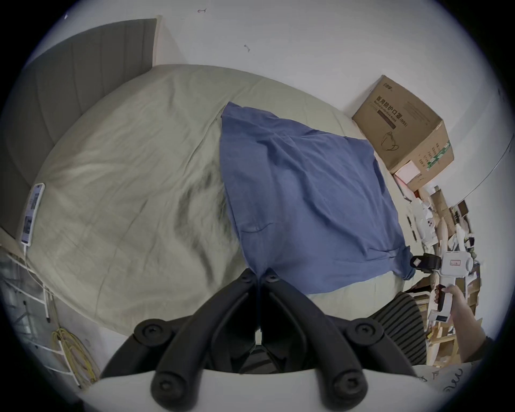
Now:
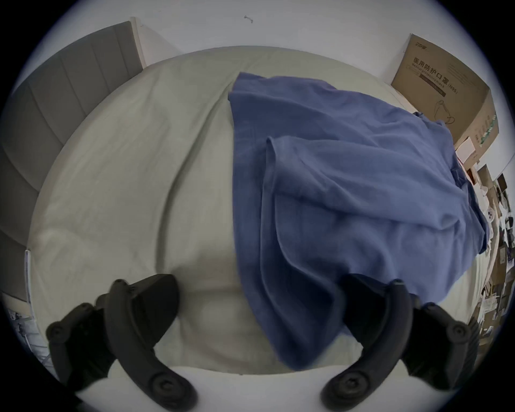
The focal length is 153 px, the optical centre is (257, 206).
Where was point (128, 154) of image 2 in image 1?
[172, 142]
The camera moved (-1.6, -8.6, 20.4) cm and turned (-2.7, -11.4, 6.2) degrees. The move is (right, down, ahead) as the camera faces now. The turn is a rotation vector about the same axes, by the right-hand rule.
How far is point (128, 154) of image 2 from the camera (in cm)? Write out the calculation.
Same point in image 1: (172, 142)
Lens distortion: too large to triangulate
Estimated depth ≈ 11.2 cm
